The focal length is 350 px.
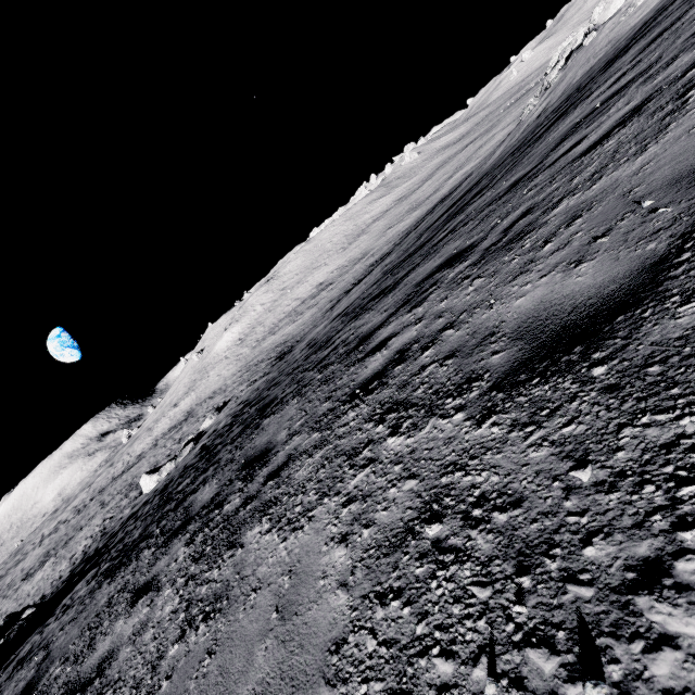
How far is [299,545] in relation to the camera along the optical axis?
2.20m

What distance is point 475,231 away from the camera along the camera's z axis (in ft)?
18.9

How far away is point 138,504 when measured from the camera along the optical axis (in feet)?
72.1

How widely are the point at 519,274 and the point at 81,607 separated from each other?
8905mm

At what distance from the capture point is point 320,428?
3771 millimetres

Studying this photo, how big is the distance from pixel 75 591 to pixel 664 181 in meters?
14.0

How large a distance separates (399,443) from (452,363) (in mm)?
739

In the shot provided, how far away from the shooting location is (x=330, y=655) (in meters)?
1.36

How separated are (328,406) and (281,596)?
2402 mm

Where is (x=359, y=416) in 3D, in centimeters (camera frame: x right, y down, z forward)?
(11, 63, 315)

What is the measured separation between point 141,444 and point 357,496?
74.9 m

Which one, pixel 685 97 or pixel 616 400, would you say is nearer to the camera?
pixel 616 400

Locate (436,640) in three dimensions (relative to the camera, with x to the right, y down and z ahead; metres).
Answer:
(0.28, 0.93, 1.10)

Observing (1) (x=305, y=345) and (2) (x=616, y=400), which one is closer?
(2) (x=616, y=400)

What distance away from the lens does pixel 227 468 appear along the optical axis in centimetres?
613

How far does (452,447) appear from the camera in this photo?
1790 millimetres

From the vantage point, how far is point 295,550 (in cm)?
219

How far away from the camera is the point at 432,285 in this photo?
5.07m

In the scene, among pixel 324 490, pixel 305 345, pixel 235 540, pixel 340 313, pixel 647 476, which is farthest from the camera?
pixel 305 345

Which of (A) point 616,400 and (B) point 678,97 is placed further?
(B) point 678,97

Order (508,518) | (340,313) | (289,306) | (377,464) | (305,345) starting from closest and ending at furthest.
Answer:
(508,518) < (377,464) < (340,313) < (305,345) < (289,306)

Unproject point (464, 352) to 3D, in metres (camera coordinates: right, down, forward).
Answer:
(0.85, 0.04, 2.54)

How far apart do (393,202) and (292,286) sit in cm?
2476
